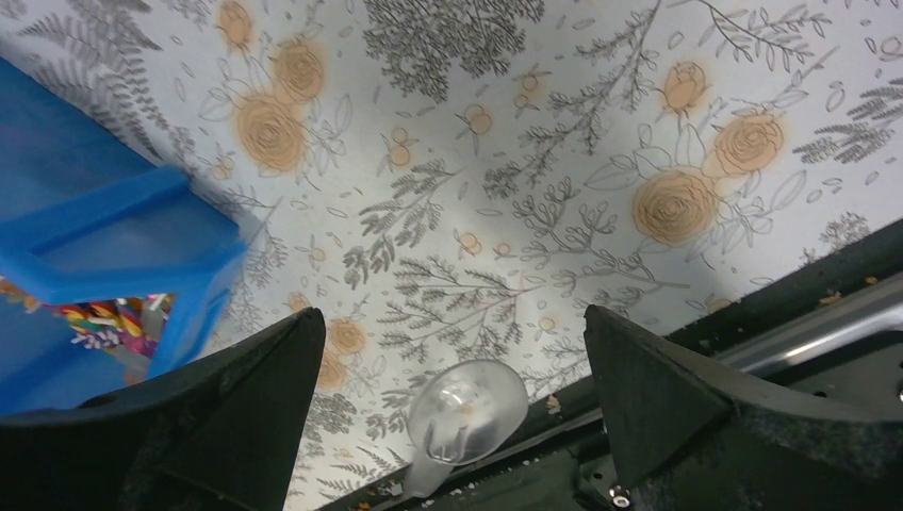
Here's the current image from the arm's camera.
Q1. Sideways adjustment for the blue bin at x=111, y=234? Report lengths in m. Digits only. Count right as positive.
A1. -0.175

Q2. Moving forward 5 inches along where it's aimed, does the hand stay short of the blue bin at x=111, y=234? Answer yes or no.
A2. no

